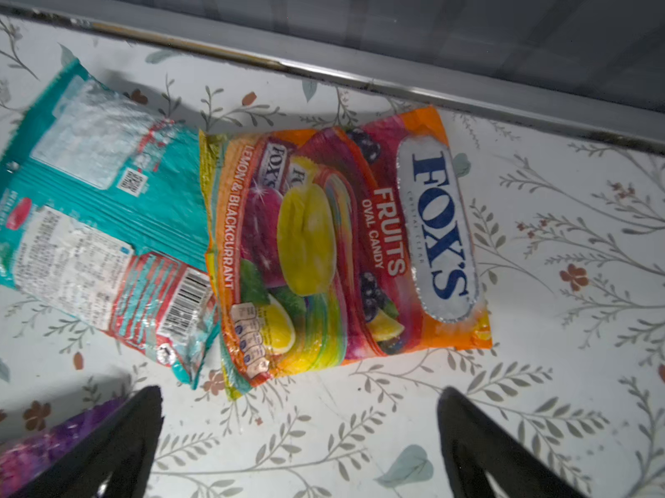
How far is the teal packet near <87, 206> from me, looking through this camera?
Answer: Roughly 13.4 centimetres from the viewpoint.
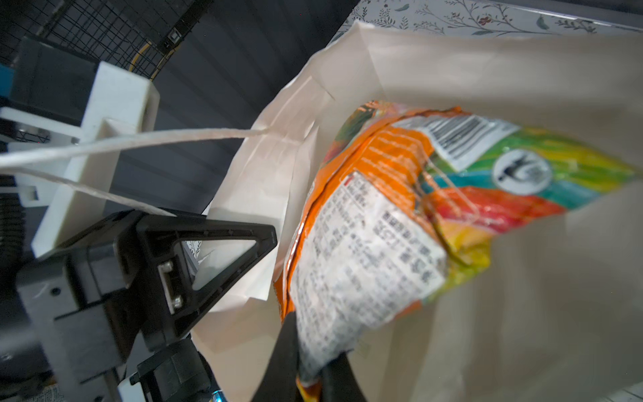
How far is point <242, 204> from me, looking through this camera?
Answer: Roughly 15.6 centimetres from the viewpoint.
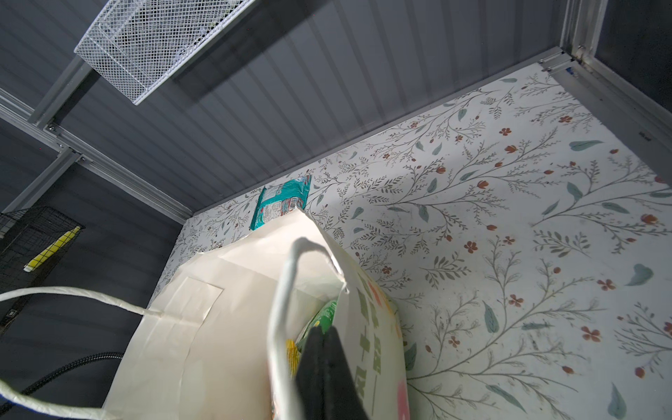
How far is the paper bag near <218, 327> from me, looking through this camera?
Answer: Roughly 27.5 centimetres from the viewpoint.
